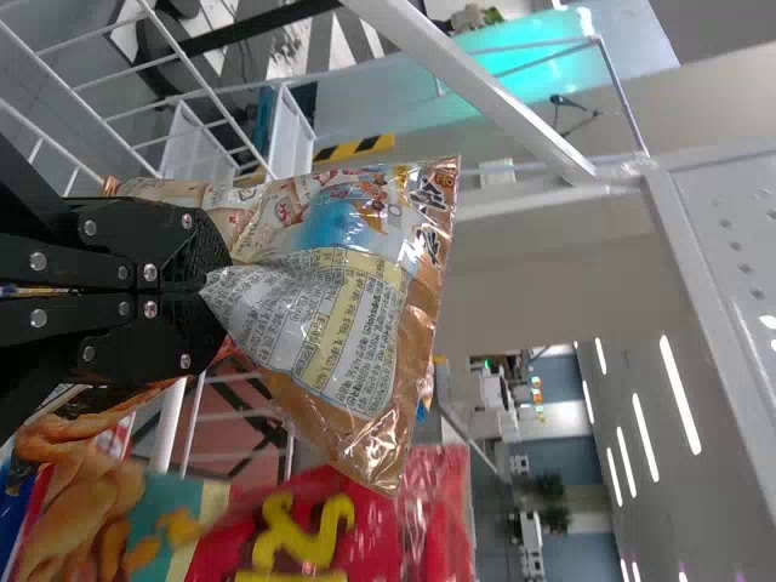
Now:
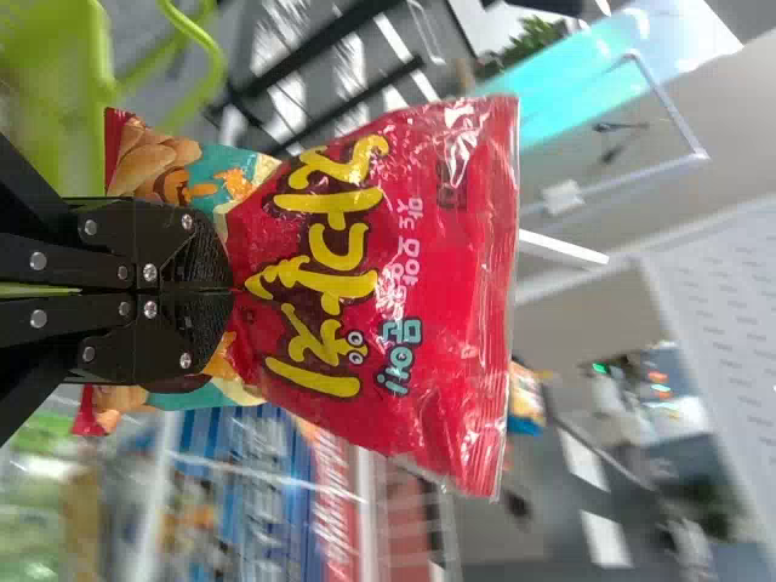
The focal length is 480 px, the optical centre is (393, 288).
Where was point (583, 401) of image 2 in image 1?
[468, 395]
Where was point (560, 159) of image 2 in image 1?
[505, 133]
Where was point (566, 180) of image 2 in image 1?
[506, 157]
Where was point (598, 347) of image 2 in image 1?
[501, 339]
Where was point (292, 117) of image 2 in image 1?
[221, 21]
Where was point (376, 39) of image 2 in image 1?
out of view
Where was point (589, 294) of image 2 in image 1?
[506, 280]
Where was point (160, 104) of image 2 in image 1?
out of view
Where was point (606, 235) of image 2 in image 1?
[537, 221]
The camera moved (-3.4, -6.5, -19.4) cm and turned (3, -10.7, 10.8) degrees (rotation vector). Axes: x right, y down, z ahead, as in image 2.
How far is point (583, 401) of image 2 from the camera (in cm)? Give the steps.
Same point in image 1: (468, 395)
Lens distortion: small
With the camera's turn undone = (468, 395) rotated by (-3, 10.7, -10.8) degrees = (588, 402)
Parallax in x = 588 - 583 = 5 px, too small to triangulate
Depth by eye ≈ 582.9 cm
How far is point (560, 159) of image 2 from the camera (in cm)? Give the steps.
Same point in image 1: (505, 133)
Lens distortion: small
With the camera's turn undone = (505, 133) rotated by (-3, 10.7, -10.8) degrees = (571, 125)
Parallax in y = 125 - 159 = -34 px
Pixels from centre = 125 - 288 = -163 px
Depth = (focal length * move down - pixels from centre * move ahead) / parallax = (480 * (-6.5) - (-163) * (-19.4)) / (-34) = (-3120 - 3162.2) / (-34) = -6282.2 / (-34) = 184.8 cm
